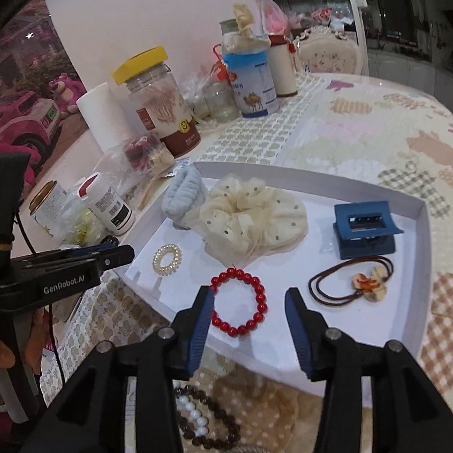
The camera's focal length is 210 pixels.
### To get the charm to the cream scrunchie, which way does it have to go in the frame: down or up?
Up.

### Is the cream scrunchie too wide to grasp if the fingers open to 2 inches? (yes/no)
Yes.

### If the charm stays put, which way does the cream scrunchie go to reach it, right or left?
Right.

